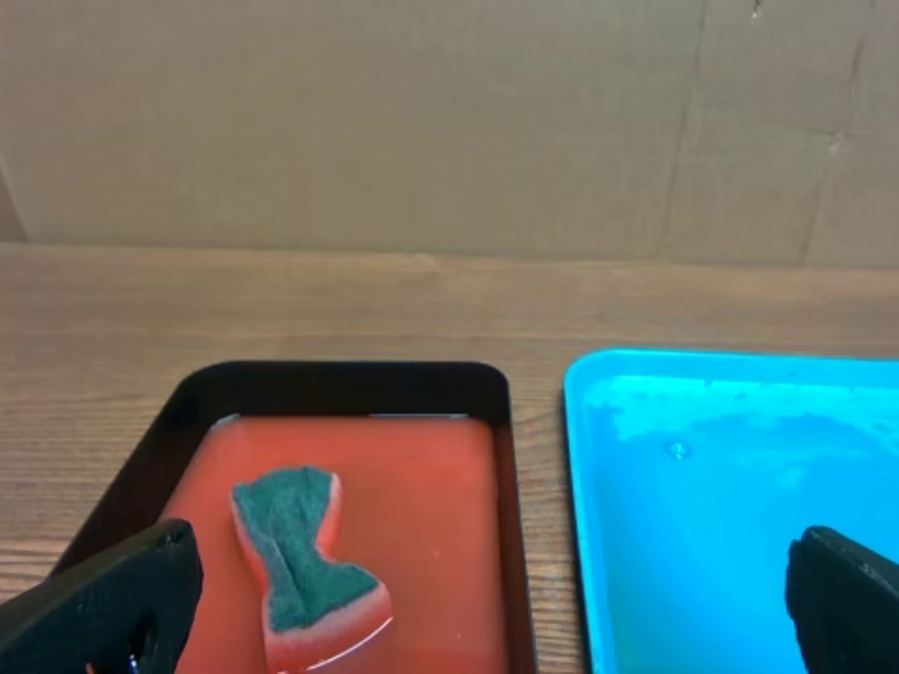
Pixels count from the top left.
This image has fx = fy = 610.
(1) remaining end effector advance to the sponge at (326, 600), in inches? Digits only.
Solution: 3.9
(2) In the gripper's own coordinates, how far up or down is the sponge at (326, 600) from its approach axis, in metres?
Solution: down by 0.126
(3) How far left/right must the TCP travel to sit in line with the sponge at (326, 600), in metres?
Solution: left by 0.067
